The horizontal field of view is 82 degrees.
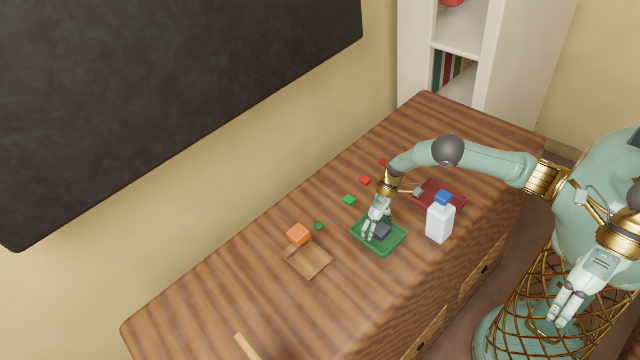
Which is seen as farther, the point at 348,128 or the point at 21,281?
the point at 348,128

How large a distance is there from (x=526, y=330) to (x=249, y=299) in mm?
1151

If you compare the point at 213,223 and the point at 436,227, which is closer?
the point at 436,227

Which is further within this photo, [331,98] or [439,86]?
[439,86]

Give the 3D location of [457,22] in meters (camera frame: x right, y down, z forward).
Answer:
(0.607, -0.695, 1.639)

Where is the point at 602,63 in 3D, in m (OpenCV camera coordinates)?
(1.425, -0.588, 1.872)

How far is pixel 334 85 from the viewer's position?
5.286 ft

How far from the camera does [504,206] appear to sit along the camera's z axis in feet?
4.361

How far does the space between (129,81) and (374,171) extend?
80.8 cm

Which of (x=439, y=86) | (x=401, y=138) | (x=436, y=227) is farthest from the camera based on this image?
(x=439, y=86)

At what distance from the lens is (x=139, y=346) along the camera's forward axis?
1012mm

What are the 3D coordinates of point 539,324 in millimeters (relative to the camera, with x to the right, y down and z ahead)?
(842, 555, 1425)

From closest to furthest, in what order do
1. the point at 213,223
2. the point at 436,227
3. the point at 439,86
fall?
the point at 436,227
the point at 213,223
the point at 439,86

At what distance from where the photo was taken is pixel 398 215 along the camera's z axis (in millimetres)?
1176

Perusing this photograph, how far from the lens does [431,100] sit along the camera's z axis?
1.544 m

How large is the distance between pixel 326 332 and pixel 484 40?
1165 mm

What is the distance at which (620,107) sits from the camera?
1930 millimetres

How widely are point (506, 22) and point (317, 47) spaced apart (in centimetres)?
69.2

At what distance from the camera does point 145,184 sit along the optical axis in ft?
3.976

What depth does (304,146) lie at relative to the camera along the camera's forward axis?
65.61 inches

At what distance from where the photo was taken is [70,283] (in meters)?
1.196

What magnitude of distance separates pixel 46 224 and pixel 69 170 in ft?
0.492

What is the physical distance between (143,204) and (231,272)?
1.298ft
